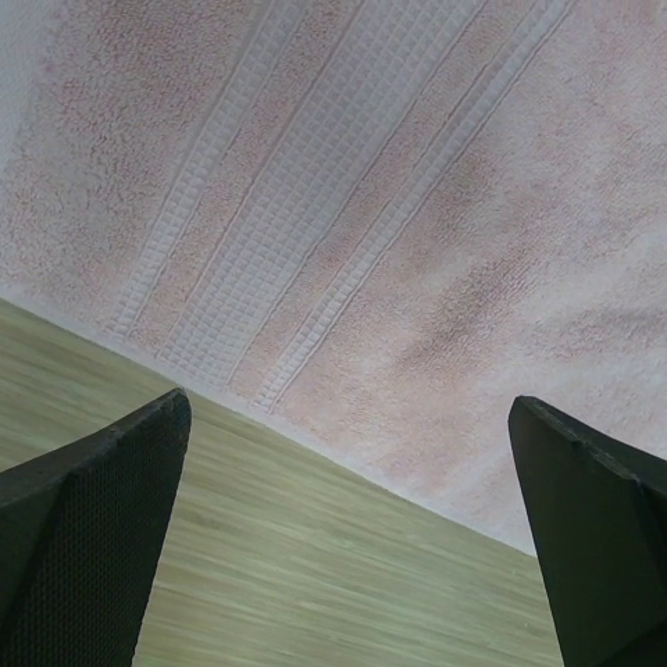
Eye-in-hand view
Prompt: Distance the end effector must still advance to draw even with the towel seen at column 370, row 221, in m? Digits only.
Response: 0.075

